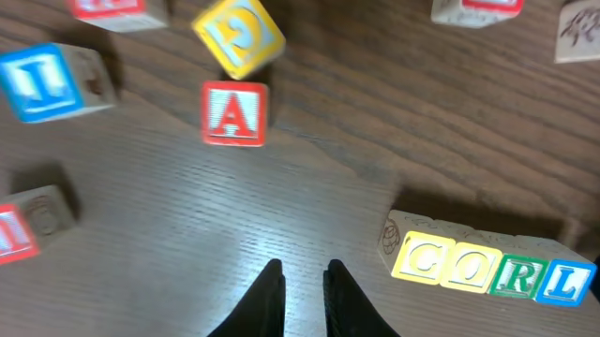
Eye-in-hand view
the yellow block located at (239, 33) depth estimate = 0.14 m.
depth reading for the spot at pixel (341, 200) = 0.19 m.
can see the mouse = N.
